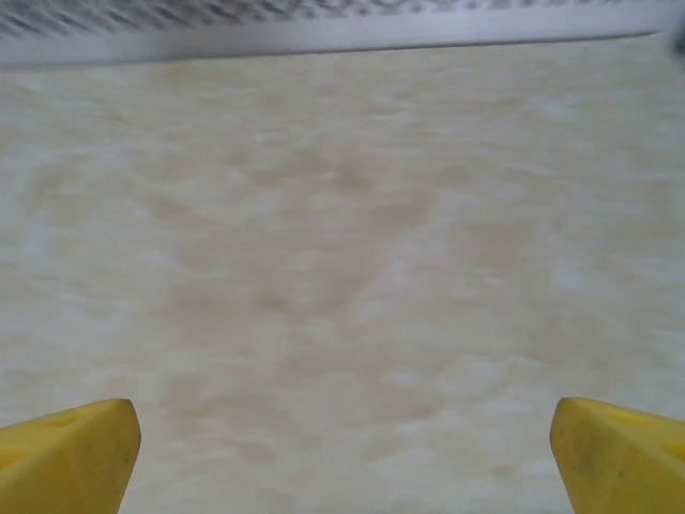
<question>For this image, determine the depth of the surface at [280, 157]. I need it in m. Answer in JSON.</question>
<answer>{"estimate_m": 0.385}</answer>
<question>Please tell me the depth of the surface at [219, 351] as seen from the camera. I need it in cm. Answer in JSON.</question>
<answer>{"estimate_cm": 27.3}</answer>
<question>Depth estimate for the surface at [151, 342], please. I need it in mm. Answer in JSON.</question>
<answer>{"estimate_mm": 281}</answer>
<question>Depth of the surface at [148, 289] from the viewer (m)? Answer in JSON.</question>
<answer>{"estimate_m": 0.307}</answer>
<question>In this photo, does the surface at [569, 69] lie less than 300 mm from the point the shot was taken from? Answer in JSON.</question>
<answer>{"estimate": false}</answer>
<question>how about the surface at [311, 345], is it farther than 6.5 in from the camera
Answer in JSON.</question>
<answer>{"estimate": true}</answer>
